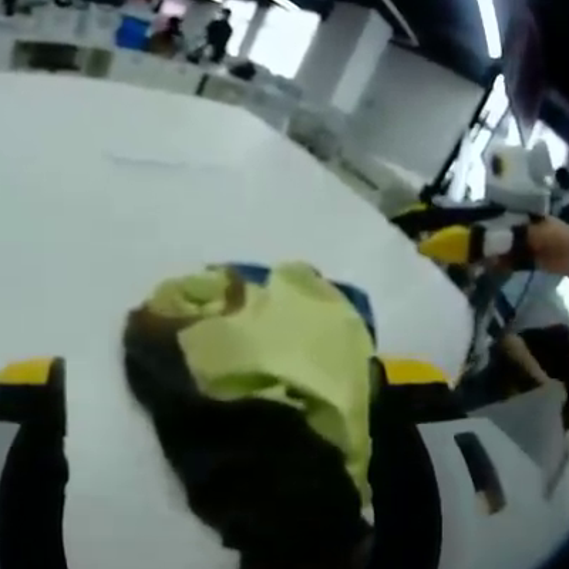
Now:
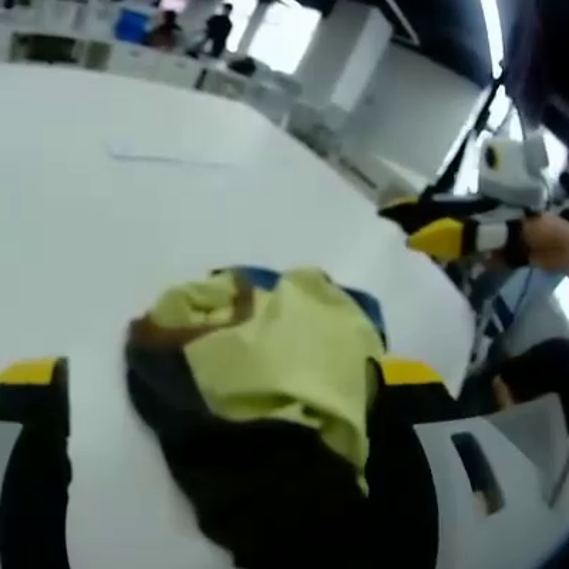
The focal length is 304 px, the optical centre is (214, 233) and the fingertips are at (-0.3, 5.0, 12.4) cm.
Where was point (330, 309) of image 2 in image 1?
[319, 302]
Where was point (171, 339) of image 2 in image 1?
[165, 326]
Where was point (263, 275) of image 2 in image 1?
[255, 271]
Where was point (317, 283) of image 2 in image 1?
[307, 277]
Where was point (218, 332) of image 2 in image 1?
[209, 320]
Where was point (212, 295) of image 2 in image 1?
[205, 287]
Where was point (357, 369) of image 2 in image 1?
[349, 359]
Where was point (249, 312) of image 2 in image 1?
[241, 303]
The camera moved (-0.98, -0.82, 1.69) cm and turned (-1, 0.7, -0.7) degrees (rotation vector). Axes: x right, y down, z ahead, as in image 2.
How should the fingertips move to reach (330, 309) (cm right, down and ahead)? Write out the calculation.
Same point in image 1: (319, 302)
Lens distortion: too large to triangulate
Depth by eye ≈ 26.4 cm
Right of the camera ≈ 10.9 cm
Down from the camera ≈ 7.1 cm
Offset = (right, down, depth) - fingertips = (10.9, 7.1, 26.4) - (-0.3, 5.0, 12.4) = (11.2, 2.1, 14.0) cm
Would closing now pinch that exact spot? no
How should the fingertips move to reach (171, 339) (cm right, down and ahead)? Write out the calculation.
Same point in image 1: (165, 326)
Lens distortion: small
With the camera's turn undone = (165, 326) rotated by (1, -0.7, 0.7) degrees = (160, 320)
Parallax in y = 320 - 339 = -19 px
Pixels from centre = 320 - 233 = 87 px
Depth = (focal length · move down - pixels from centre · move ahead) / parallax = (304 · (-0.82) - 87 · 1.69) / (-19) = (-249.28 - 147.03) / (-19) = -396.31 / (-19) = 20.9 cm
Right of the camera ≈ -3.1 cm
Down from the camera ≈ 7.6 cm
Offset = (right, down, depth) - fingertips = (-3.1, 7.6, 20.9) - (-0.3, 5.0, 12.4) = (-2.8, 2.6, 8.5) cm
Would closing now pinch that exact spot? no
